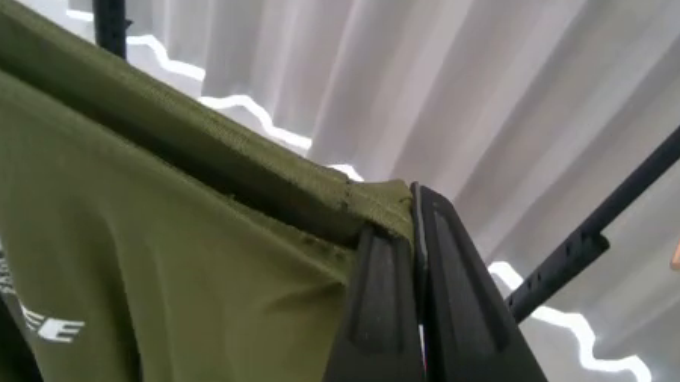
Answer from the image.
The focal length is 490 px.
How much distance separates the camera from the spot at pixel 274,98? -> Looks like 152.1 cm.
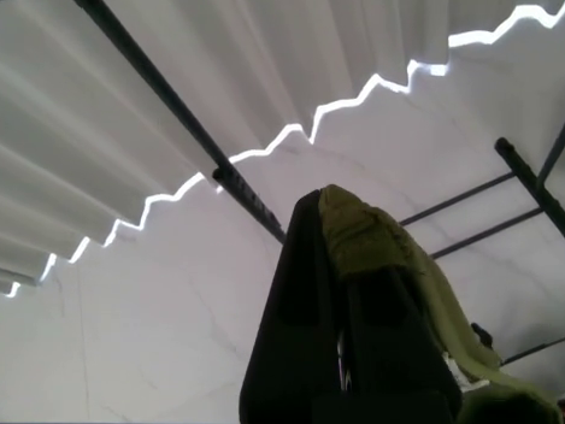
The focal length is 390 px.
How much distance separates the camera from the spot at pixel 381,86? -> Looks like 152.0 cm.
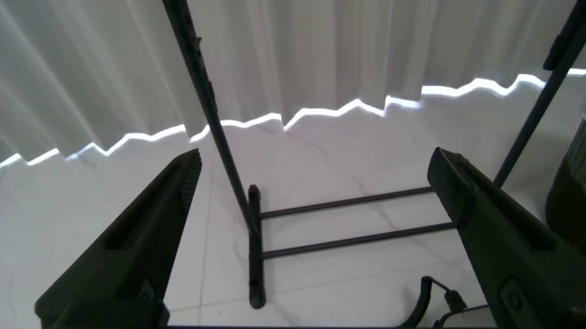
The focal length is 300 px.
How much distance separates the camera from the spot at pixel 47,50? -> Looks like 102.5 cm.
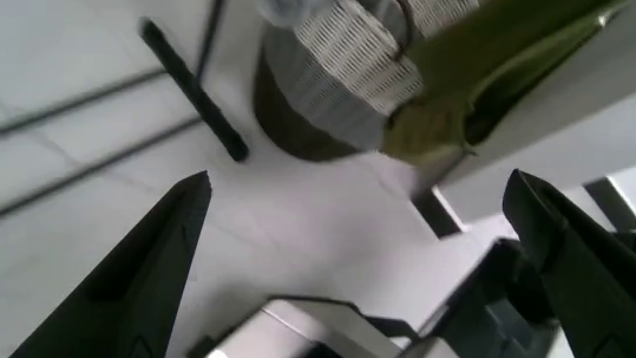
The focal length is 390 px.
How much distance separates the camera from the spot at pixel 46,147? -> Looks like 76.9 cm.
